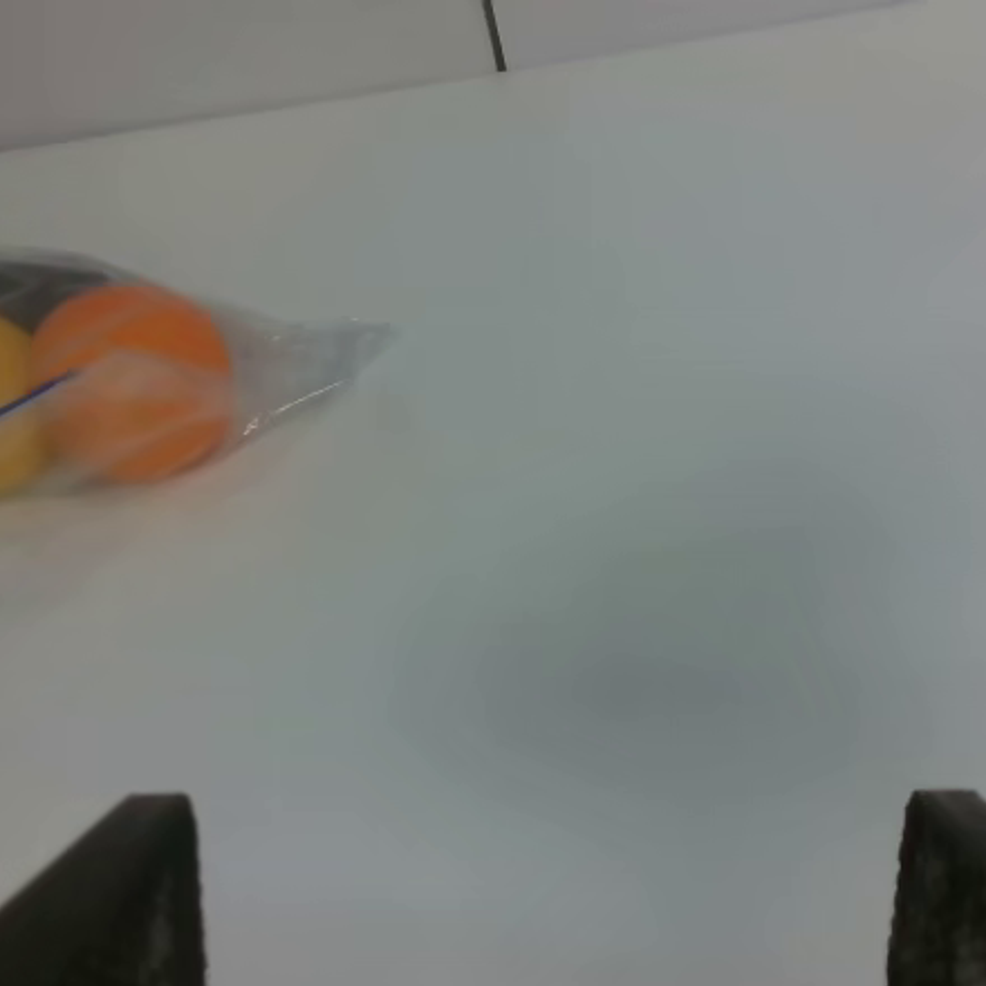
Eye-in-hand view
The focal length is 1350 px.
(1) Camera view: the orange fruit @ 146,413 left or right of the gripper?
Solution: Left for the orange fruit @ 146,413.
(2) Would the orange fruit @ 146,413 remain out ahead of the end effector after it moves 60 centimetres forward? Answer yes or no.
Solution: no
